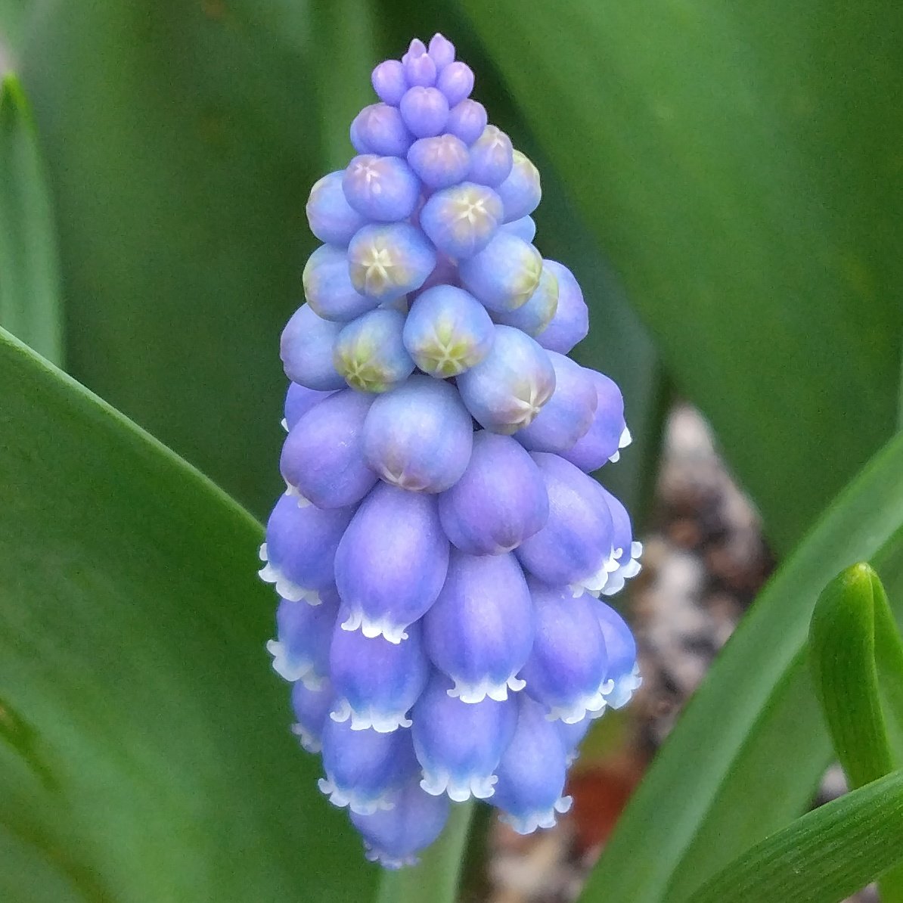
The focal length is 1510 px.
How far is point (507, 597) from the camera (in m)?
0.06
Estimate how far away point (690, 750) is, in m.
0.08
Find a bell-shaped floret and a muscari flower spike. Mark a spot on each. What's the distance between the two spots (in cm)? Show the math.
Bell-shaped floret: at (391, 563), depth ≈ 6.0 cm
Muscari flower spike: at (443, 483), depth ≈ 5.9 cm
Offset across the image ≈ 0.4 cm
Depth offset = 6.0 - 5.9 = 0.1 cm
Straight-line distance = sqrt(offset across the image^2 + depth offset^2) = sqrt(0.4^2 + 0.1^2) = 0.4 cm
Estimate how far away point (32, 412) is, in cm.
7.0
